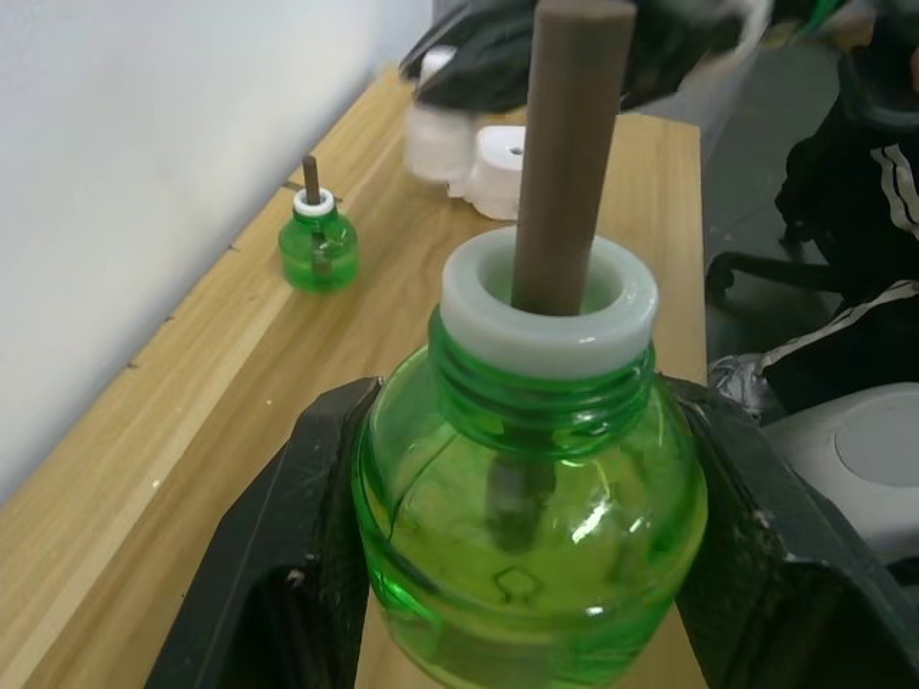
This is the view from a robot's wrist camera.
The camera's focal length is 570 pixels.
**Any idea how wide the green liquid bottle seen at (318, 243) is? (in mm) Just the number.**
44

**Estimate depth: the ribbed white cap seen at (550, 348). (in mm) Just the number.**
56

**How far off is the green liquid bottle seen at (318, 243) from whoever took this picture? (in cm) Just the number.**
32.1

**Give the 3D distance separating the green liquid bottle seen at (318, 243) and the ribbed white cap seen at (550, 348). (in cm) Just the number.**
28.4

